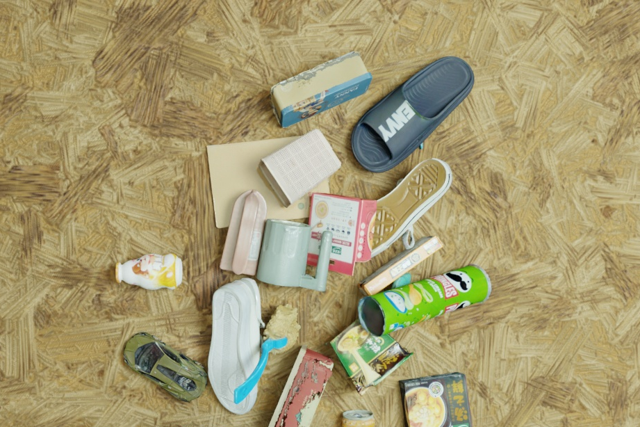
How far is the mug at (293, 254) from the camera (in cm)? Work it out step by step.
Edge pixels: (260, 250), (329, 261)
True size across the line of sight ~ 11.8 cm
Size in the image = sqrt((329 - 260)**2 + (261 - 250)**2) = 70 px
Focal length ~ 640 px
Depth = focal length * true size / size in the image = 640 * 11.8 / 70 = 107.9 cm
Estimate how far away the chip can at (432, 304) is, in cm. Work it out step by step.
Edge pixels: (359, 320), (490, 280)
True size across the line of sight ~ 23.1 cm
Size in the image = sqrt((490 - 359)**2 + (320 - 280)**2) = 137 px
Depth = focal length * true size / size in the image = 640 * 23.1 / 137 = 107.9 cm
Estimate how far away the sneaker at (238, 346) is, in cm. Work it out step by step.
Edge pixels: (242, 278), (232, 413)
True size across the line of sight ~ 23.4 cm
Size in the image = sqrt((242 - 232)**2 + (413 - 278)**2) = 135 px
Depth = focal length * true size / size in the image = 640 * 23.4 / 135 = 110.9 cm
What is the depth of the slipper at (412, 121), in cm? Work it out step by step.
Edge pixels: (355, 158), (472, 69)
True size across the line of sight ~ 25.3 cm
Size in the image = sqrt((472 - 355)**2 + (158 - 69)**2) = 147 px
Depth = focal length * true size / size in the image = 640 * 25.3 / 147 = 110.1 cm
